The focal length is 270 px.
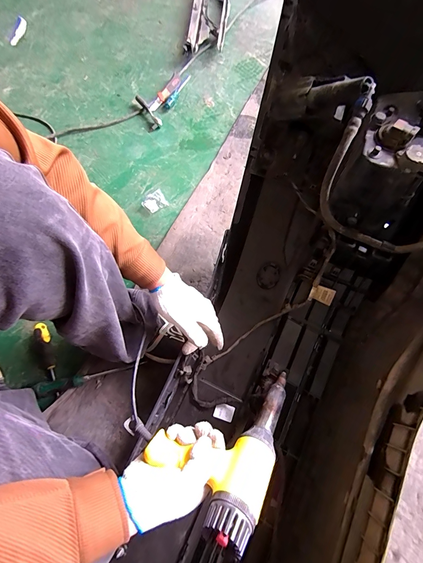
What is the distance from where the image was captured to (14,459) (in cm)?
36.1

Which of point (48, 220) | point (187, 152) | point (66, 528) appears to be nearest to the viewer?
point (48, 220)

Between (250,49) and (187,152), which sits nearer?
(187,152)

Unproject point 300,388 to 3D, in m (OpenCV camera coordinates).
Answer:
(0.187, 0.223, 0.575)

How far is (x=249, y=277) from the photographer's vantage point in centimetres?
65.6

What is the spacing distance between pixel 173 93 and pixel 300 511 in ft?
3.94

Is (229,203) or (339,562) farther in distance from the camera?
(229,203)

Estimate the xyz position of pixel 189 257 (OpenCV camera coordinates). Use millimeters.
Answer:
(-58, -65, 737)

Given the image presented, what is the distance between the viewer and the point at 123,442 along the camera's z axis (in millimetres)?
583

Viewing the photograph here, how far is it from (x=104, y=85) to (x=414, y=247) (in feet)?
3.62

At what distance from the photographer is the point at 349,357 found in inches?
23.18

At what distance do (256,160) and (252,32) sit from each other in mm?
897

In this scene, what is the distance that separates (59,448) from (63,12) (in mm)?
1567

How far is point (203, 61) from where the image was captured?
1028 mm

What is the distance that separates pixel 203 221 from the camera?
786mm

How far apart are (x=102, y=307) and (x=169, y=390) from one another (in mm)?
276

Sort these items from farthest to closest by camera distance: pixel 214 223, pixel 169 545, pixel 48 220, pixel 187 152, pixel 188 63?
pixel 188 63 > pixel 187 152 > pixel 214 223 > pixel 169 545 > pixel 48 220

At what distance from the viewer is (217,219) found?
78.6 cm

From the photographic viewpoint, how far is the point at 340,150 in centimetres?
41.3

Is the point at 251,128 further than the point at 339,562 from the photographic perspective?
Yes

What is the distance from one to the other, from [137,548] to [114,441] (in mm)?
190

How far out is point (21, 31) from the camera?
42.01 inches

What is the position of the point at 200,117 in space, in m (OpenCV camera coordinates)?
(-0.038, -0.564, 0.929)
